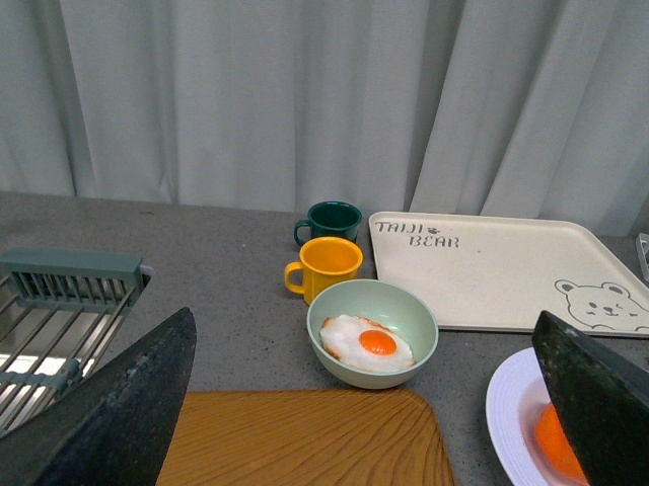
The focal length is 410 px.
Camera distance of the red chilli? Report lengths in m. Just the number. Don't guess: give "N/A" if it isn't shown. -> N/A
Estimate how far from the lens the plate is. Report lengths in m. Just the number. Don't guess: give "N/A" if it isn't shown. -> 0.371
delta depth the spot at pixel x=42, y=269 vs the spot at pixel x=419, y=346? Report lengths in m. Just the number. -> 0.138
